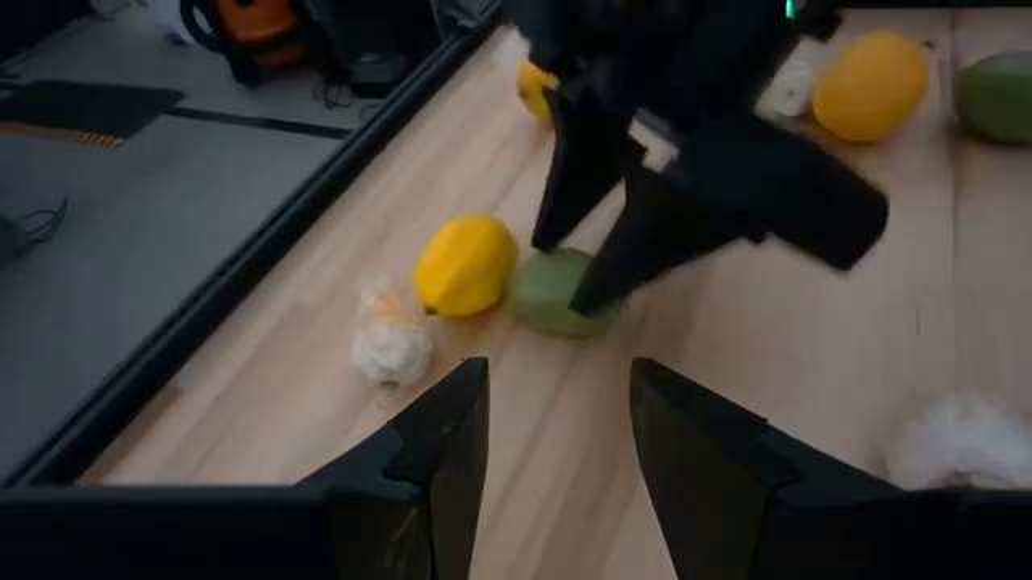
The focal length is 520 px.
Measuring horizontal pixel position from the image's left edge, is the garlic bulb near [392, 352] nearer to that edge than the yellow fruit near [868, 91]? yes
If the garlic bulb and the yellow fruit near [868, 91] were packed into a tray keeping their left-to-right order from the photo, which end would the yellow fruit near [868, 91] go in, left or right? right
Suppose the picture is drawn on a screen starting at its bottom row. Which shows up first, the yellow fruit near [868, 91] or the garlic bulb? the garlic bulb
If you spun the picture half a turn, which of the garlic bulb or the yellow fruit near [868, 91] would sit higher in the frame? the garlic bulb
